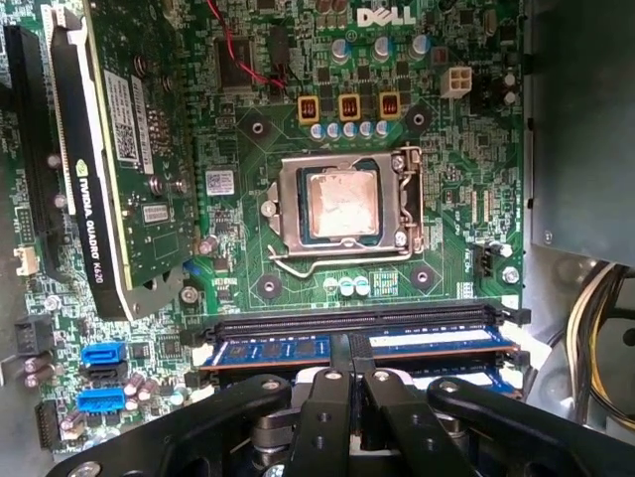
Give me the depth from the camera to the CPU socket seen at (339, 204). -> 0.182 m from the camera.
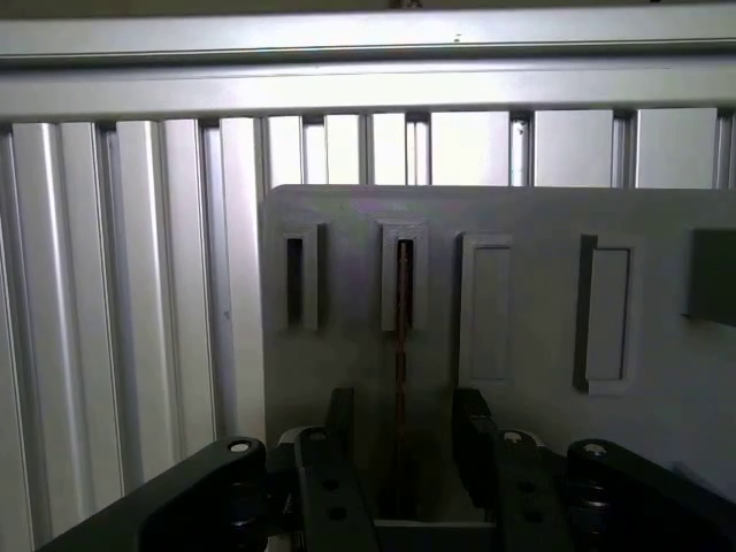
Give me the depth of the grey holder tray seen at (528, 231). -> 0.166 m from the camera.
